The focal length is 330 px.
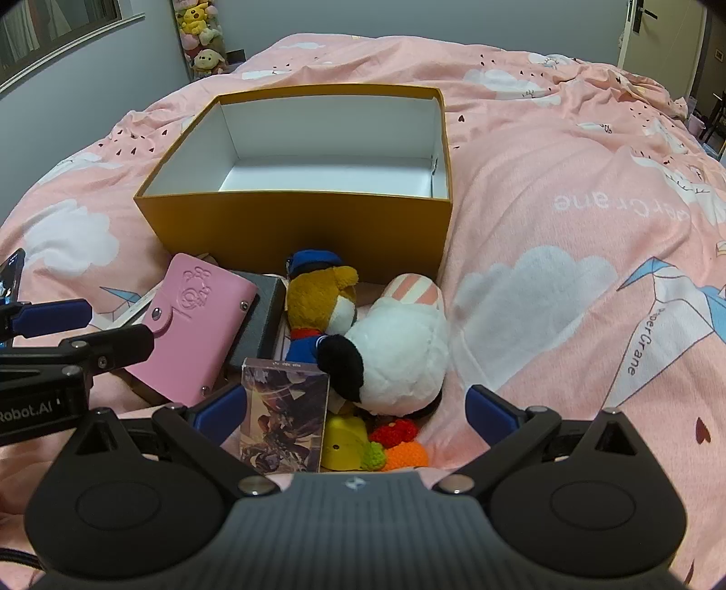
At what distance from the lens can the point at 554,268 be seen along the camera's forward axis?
0.207 metres

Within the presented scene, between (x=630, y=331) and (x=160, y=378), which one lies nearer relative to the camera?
(x=630, y=331)

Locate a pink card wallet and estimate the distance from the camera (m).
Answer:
[200, 331], 0.226 m

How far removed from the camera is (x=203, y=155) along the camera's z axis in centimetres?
38.2

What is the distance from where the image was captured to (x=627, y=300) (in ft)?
0.532

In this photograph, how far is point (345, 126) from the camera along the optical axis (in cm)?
40.9

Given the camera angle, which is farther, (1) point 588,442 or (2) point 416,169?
(2) point 416,169

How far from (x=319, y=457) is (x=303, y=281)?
0.134 meters

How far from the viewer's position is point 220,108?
393 millimetres

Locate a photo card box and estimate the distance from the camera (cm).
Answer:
(283, 413), 21.8 cm

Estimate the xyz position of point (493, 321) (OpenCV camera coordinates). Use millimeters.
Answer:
(101, 10, 236)

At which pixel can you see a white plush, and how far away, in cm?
[399,349], 22.1 cm

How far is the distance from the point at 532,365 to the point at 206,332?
8.75 inches

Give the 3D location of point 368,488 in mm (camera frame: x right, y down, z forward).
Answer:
(2, 32, 54)

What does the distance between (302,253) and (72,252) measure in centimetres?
24.9

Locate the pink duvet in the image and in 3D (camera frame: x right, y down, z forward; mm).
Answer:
(567, 272), at (144, -23, 199)

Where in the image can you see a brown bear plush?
[318, 304]

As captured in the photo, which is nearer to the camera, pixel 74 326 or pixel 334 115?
pixel 74 326

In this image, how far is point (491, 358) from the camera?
235mm

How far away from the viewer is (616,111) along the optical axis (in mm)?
608

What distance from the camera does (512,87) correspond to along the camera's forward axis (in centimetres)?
58.0

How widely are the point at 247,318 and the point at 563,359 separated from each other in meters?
0.219
